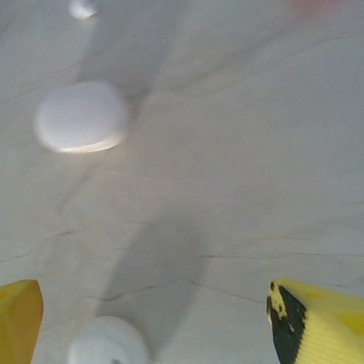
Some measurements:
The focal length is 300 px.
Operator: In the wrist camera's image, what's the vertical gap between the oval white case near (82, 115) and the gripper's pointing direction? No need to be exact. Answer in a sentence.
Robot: Go 30 millimeters up.
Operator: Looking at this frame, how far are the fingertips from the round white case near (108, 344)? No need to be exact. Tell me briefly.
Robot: Around 101 millimeters, I'd say.
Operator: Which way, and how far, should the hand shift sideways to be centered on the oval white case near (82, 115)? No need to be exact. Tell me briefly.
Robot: Should be 42 millimeters left.
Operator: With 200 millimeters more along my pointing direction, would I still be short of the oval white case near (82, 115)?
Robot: no
